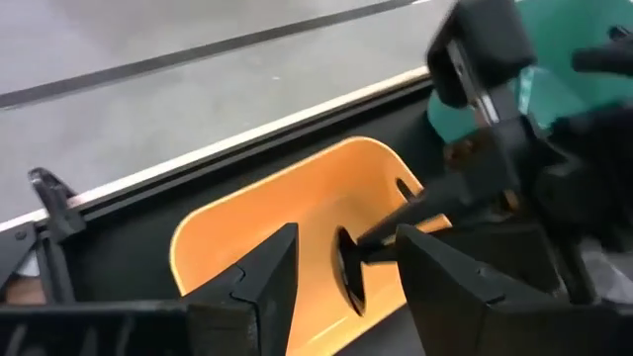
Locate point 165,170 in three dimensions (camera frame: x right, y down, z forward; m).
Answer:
(-0.156, -0.011, 0.323)

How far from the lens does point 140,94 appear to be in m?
1.35

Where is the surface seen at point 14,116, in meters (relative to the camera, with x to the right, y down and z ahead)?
(-1.188, -0.252, 1.235)

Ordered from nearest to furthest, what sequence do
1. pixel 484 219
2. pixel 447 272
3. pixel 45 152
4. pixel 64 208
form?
pixel 447 272 < pixel 484 219 < pixel 64 208 < pixel 45 152

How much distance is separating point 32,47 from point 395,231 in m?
1.90

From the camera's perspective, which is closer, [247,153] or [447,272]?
[447,272]

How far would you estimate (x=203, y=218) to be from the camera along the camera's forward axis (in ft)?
0.79

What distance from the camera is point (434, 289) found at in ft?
0.26

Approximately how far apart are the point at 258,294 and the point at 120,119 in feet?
4.89

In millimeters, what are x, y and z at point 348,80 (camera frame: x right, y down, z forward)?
(141, -484, 1542)

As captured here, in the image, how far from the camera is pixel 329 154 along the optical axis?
28.1 cm

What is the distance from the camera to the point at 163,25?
61.18 inches

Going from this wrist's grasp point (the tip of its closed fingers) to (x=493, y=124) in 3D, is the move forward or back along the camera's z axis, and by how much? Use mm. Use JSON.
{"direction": "forward", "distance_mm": 28}

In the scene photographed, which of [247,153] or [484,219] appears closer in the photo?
[484,219]

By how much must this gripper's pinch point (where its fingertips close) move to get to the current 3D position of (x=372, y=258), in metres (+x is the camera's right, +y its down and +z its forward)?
(0.015, 0.018, 0.041)

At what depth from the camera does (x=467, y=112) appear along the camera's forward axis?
334 mm

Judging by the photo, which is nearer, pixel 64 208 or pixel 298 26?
pixel 64 208

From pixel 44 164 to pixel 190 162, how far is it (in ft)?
3.98

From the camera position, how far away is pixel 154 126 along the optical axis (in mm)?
1295

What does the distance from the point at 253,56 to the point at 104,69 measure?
2.142ft

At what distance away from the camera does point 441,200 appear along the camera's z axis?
5.67 inches

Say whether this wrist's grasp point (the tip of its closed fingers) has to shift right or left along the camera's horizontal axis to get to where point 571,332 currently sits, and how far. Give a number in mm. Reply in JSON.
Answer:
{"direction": "right", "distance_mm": 23}

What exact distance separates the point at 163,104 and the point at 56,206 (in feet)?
3.98

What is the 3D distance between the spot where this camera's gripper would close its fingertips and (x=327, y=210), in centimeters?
22.4

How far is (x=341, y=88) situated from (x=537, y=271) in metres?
1.46

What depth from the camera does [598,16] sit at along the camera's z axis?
16.12 inches

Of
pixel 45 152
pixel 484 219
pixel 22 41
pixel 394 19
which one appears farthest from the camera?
pixel 394 19
